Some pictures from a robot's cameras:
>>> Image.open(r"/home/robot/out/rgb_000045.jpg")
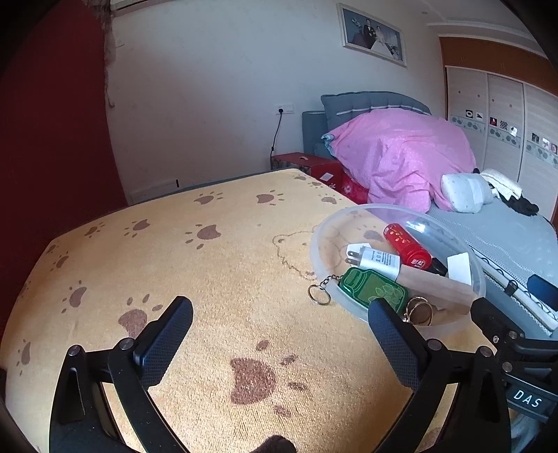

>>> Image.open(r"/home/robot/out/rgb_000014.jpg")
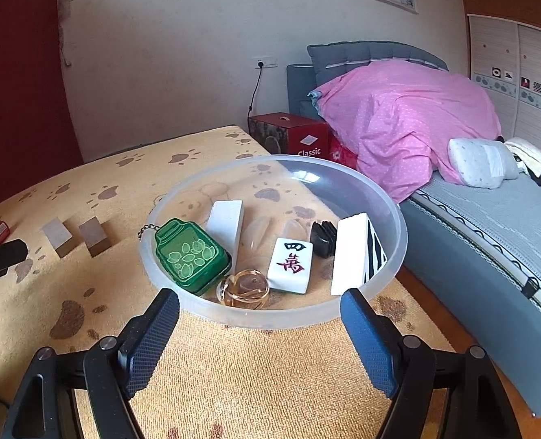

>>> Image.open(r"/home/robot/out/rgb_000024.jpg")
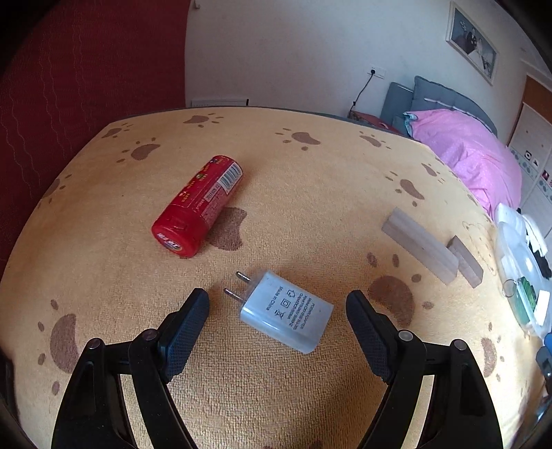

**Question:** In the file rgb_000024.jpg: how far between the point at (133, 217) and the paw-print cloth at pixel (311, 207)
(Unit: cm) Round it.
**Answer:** Around 16cm

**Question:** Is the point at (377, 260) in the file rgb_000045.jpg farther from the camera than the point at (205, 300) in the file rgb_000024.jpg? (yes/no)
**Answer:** Yes

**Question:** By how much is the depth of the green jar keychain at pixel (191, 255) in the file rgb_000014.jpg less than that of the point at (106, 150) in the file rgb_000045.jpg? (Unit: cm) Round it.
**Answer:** 87cm

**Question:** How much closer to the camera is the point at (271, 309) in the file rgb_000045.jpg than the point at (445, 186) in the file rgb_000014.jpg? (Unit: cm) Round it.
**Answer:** 71cm

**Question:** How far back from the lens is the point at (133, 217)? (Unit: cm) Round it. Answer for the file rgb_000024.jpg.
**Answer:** Around 15cm

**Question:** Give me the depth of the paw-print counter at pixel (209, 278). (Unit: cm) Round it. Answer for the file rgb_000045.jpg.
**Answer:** Around 25cm

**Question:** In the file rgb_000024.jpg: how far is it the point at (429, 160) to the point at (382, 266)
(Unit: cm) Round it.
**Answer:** Around 38cm

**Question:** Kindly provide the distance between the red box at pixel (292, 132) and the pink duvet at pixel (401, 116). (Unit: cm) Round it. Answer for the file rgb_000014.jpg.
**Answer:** Around 60cm

